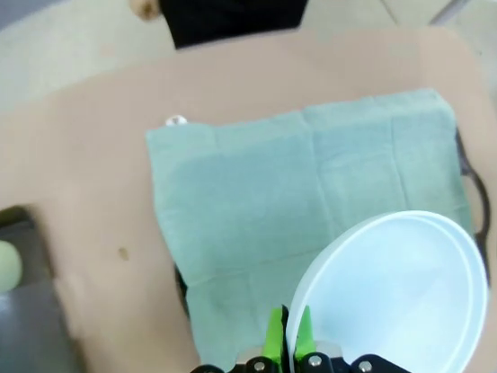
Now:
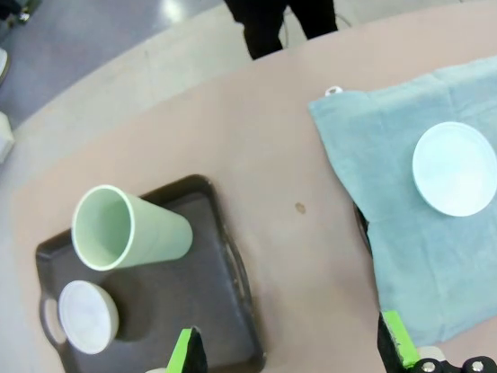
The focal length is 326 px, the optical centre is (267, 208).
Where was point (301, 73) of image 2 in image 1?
[146, 96]
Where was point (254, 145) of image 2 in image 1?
[83, 177]
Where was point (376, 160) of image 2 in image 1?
[209, 211]
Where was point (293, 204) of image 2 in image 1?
[116, 249]
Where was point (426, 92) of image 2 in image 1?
[287, 135]
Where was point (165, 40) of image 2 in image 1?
[70, 9]
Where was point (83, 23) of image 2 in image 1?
out of view
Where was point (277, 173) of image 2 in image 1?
[102, 213]
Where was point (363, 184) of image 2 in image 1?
[190, 238]
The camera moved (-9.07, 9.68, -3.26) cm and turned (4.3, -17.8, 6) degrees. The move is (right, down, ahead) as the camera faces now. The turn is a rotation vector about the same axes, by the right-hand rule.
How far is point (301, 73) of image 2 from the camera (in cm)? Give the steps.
Match in image 1: (146, 96)
Lens distortion: too large to triangulate
Depth ≈ 45.0 cm
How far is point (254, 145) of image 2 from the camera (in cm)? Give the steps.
Match in image 1: (83, 177)
Lens distortion: too large to triangulate
Depth ≈ 44.5 cm
